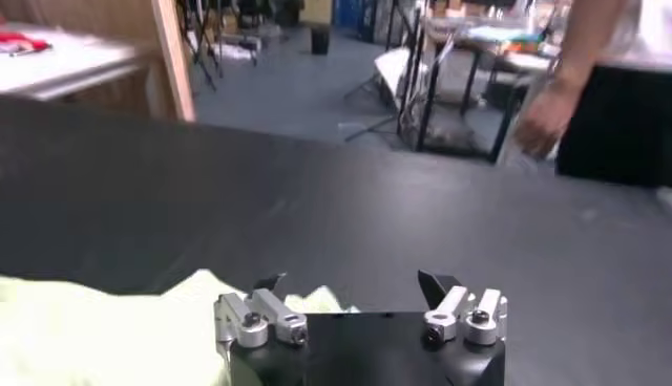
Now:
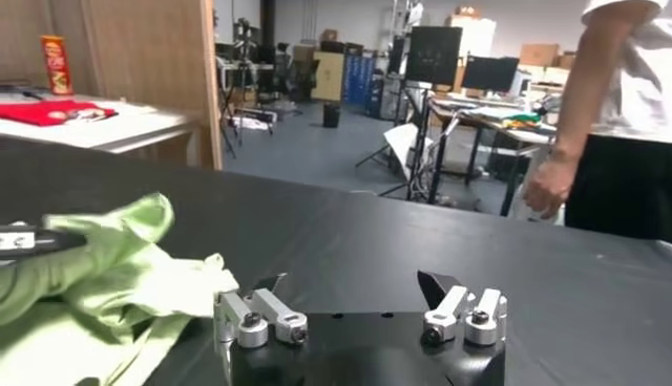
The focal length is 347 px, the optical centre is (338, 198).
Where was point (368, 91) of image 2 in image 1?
[360, 12]
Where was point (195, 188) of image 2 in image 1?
[124, 141]
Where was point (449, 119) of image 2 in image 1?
[443, 43]
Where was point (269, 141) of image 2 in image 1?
[253, 71]
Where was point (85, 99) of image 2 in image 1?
[15, 27]
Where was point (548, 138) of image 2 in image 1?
[548, 67]
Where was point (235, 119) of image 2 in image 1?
[215, 46]
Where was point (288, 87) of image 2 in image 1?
[272, 9]
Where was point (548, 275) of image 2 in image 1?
[530, 241]
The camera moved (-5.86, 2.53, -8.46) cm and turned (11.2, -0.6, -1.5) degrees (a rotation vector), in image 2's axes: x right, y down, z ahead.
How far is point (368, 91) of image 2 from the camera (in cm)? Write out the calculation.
In image 1: (360, 12)
Lens distortion: small
Without the rotation = (360, 12) rotated by (-11.2, 0.6, 1.5) degrees = (365, 92)
Parallax in x = 365 - 368 = -3 px, too small to triangulate
Depth ≈ 718.1 cm
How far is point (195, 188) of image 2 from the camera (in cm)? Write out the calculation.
In image 1: (124, 141)
Lens distortion: small
Without the rotation = (124, 141) rotated by (-11.2, 0.6, 1.5) degrees = (133, 204)
Parallax in x = 133 - 195 = -62 px
Pixels from centre = 133 - 338 = -205 px
Depth = (focal length × move right - pixels from centre × move ahead) / parallax = (347 × (-5.86) - (-205) × (-8.46)) / (-62) = (-2033.42 - 1734.3) / (-62) = -3767.72 / (-62) = 60.8 cm
